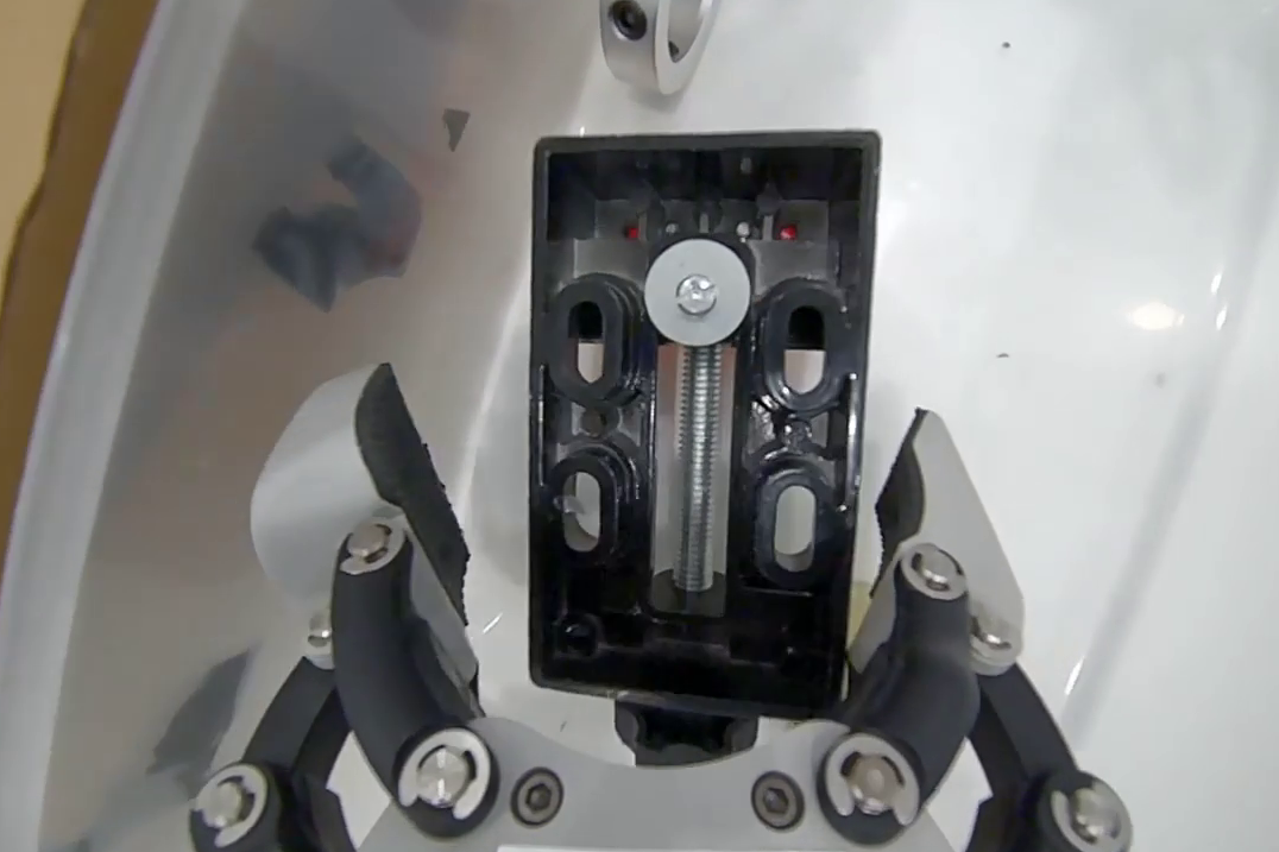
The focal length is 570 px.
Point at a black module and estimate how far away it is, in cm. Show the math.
Pixel: (761, 639)
Endpoints: (687, 707), (707, 136)
Apparent span = √((707 − 687)² + (707 − 136)²) = 571 px
Actual span ≈ 10.0 cm
Distance from the camera = focal length × actual span ÷ apparent span = 570 × 10.0 ÷ 571 = 10.0 cm
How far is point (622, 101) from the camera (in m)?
0.15
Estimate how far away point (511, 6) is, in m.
0.12
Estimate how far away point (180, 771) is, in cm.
9.9
